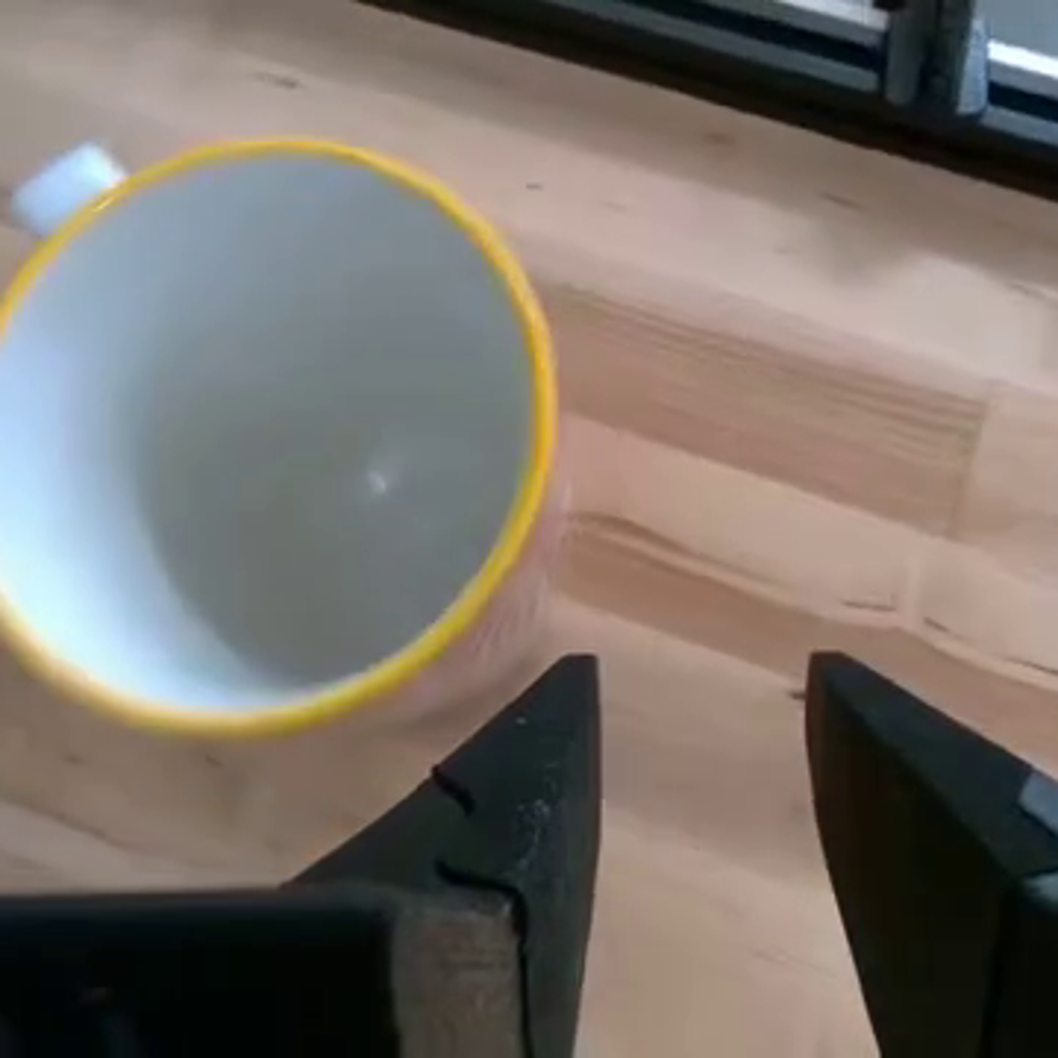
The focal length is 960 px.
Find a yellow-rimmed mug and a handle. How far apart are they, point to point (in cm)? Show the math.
Yellow-rimmed mug: pixel (139, 468), depth ≈ 15.5 cm
Handle: pixel (80, 177), depth ≈ 15.4 cm
Offset in the image plane ≈ 4.8 cm
Depth offset = 15.5 - 15.4 = 0.1 cm
Distance = √(offset in the image plane² + depth offset²) = √(4.8² + 0.1²) = 4.8 cm
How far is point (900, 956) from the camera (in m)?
0.08
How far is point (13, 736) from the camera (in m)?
0.23
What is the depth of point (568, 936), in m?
0.08
